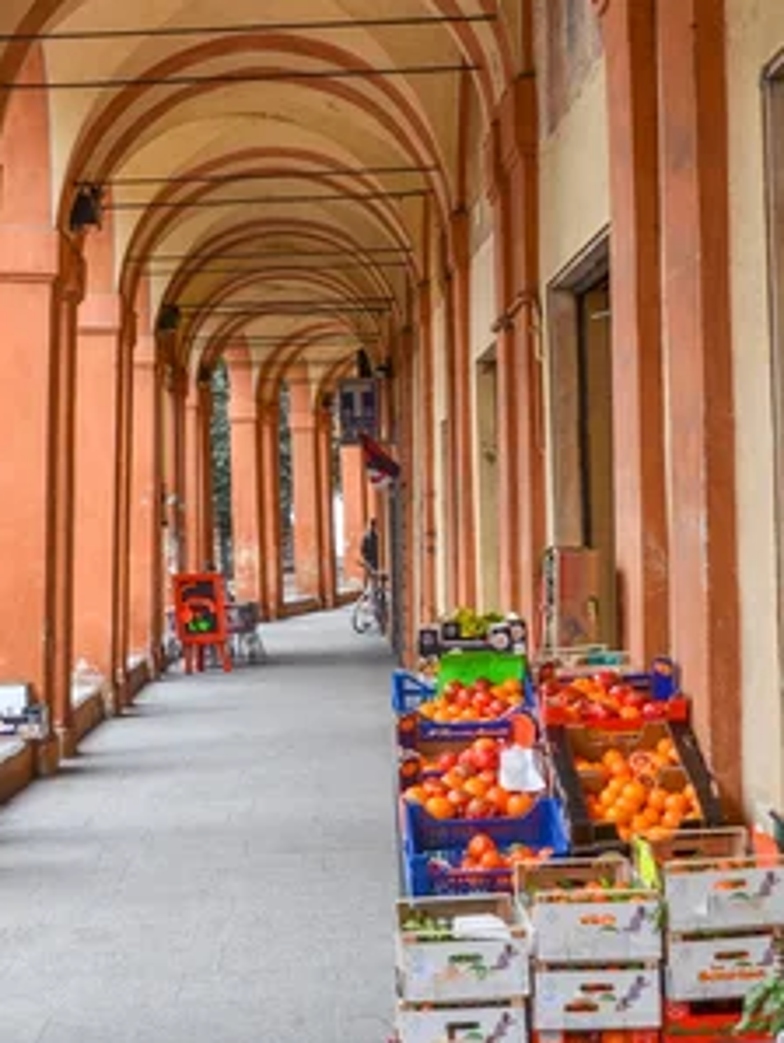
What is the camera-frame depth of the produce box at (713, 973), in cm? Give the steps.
Edges: (665, 972), (773, 967)
Real size across the view ~ 27.9 cm
Apparent size = sqrt((773 - 665)**2 + (972 - 967)**2) = 108 px
Focal length ~ 1630 px
Distance = focal length * real size / apparent size = 1630 * 27.9 / 108 = 421.1 cm
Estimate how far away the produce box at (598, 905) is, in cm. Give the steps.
Edges: (517, 909), (662, 909)
Real size across the view ~ 37.1 cm
Apparent size = 662 - 517 = 145 px
Distance = focal length * real size / apparent size = 1630 * 37.1 / 145 = 417.1 cm
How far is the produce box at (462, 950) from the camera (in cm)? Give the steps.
Edges: (394, 950), (529, 950)
Real size across the view ~ 34.0 cm
Apparent size = 529 - 394 = 135 px
Distance = focal length * real size / apparent size = 1630 * 34.0 / 135 = 410.5 cm
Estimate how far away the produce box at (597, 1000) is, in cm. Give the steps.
Edges: (532, 1001), (662, 1000)
Real size across the view ~ 33.4 cm
Apparent size = sqrt((662 - 532)**2 + (1001 - 1000)**2) = 130 px
Distance = focal length * real size / apparent size = 1630 * 33.4 / 130 = 418.8 cm
